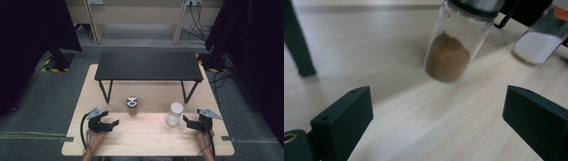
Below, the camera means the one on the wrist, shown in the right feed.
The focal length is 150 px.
[INFO] depth reading for the brown jar seen at column 451, row 50 (metres): 0.211
[INFO] the surface at column 364, row 17 camera range (metres): 0.320
[INFO] distance from the brown jar seen at column 451, row 50 to the surface at column 286, row 82 (metres): 0.211
[INFO] farther from camera (the surface at column 286, row 85 vs the surface at column 377, row 61): surface at column 377, row 61
[INFO] the surface at column 370, row 43 depth (metres): 0.260
[INFO] the surface at column 364, row 17 to the surface at column 286, row 85 straight line (metres): 0.213
